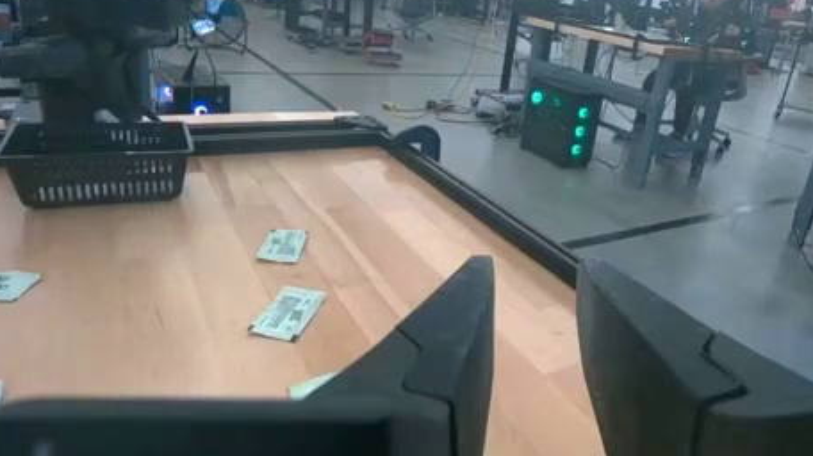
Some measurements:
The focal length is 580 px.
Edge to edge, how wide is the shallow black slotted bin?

Approximately 3.0 inches.

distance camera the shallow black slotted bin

Approximately 20.7 inches.

